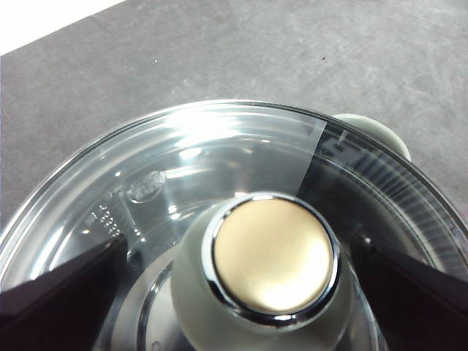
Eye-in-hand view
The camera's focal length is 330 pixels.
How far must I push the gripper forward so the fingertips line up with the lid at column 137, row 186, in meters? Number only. 0.074
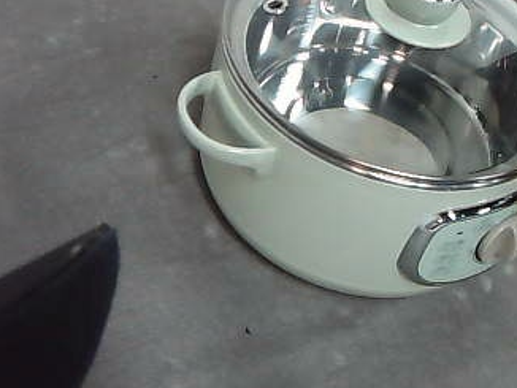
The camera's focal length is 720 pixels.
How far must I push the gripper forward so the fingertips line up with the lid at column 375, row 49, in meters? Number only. 0.421
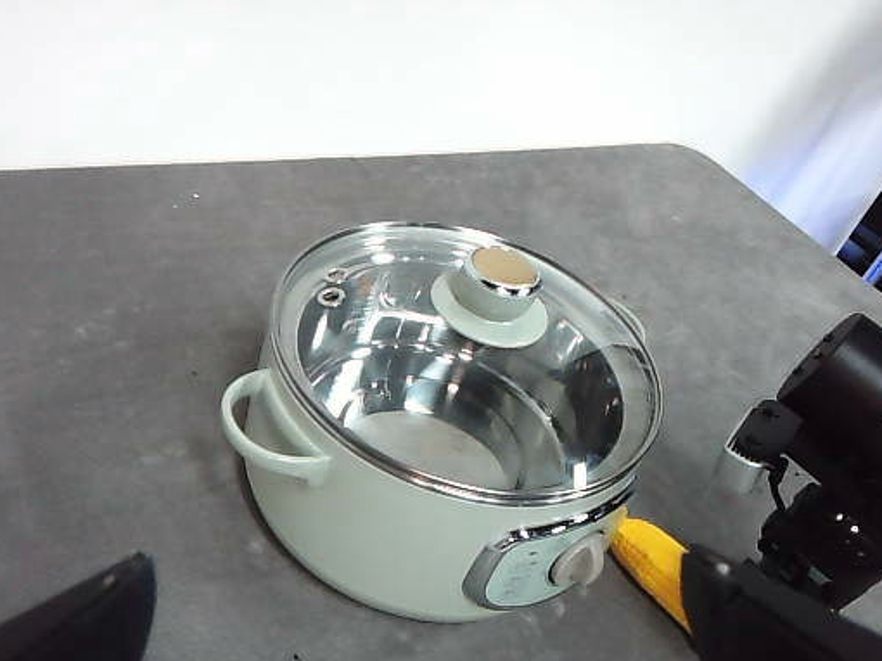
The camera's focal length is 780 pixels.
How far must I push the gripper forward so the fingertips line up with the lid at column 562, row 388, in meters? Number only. 0.399
